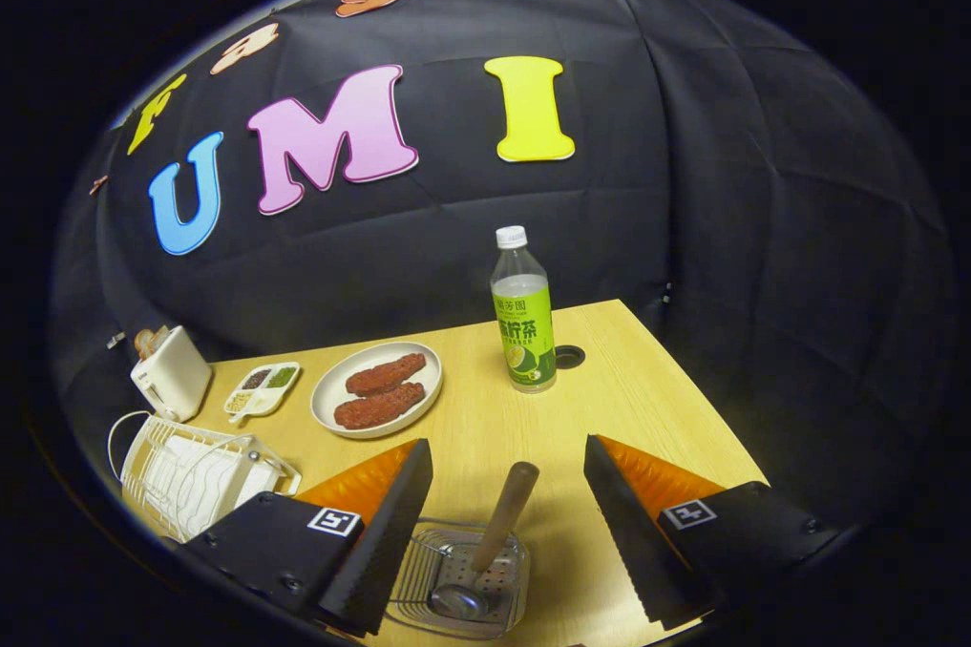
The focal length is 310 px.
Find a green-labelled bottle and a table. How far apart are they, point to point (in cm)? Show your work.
Green-labelled bottle: at (522, 311), depth ~ 31.5 cm
Table: at (655, 411), depth ~ 29.7 cm
Offset in the image plane ~ 18.9 cm
Depth offset = 31.5 - 29.7 = 1.8 cm
Distance = sqrt(offset in the image plane**2 + depth offset**2) = sqrt(18.9**2 + 1.8**2) = 19.0 cm
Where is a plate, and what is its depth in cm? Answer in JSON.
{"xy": [331, 393], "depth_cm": 40.1}
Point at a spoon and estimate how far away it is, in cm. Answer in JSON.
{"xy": [491, 545], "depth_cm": 12.5}
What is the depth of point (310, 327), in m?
0.599
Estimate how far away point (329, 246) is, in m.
0.534
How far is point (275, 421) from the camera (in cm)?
36.1
